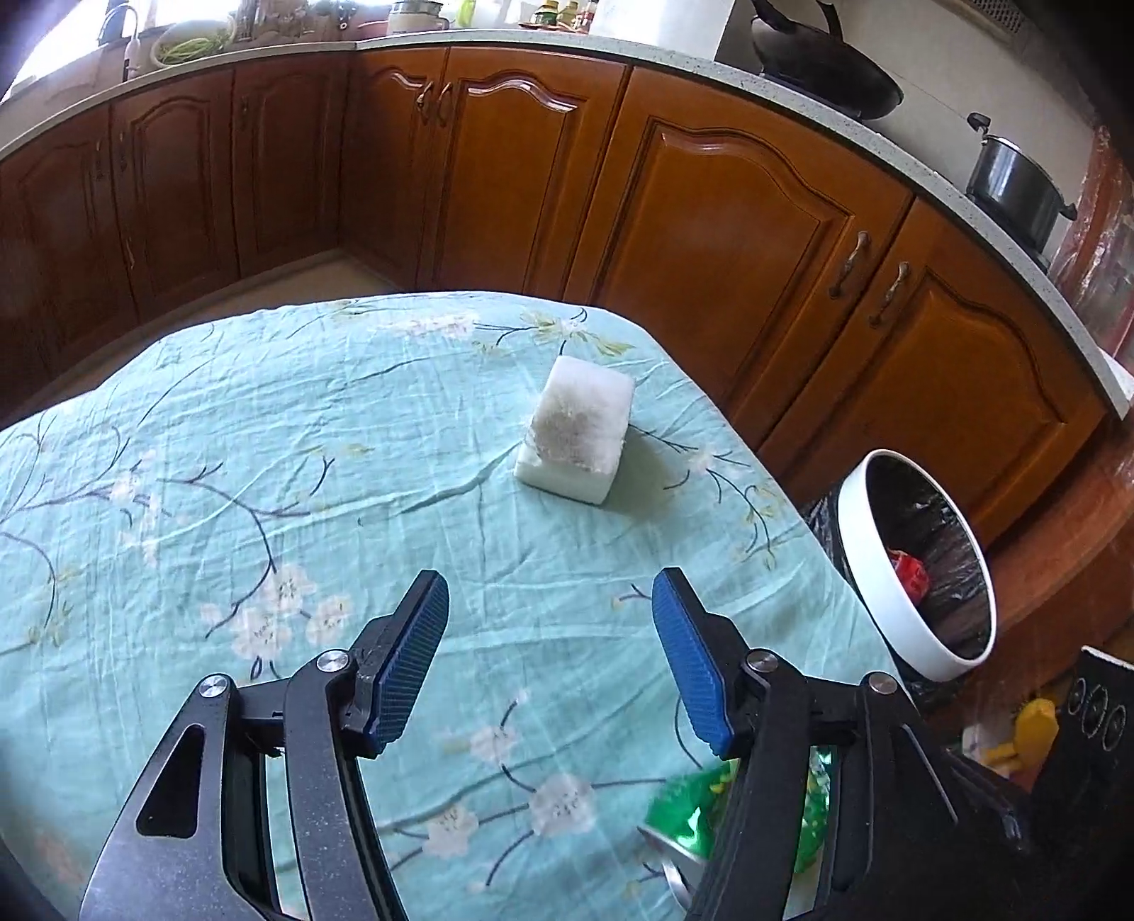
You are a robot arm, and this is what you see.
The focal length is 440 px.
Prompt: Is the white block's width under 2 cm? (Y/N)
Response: N.

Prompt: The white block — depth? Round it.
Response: The camera depth at the white block is 21 cm.

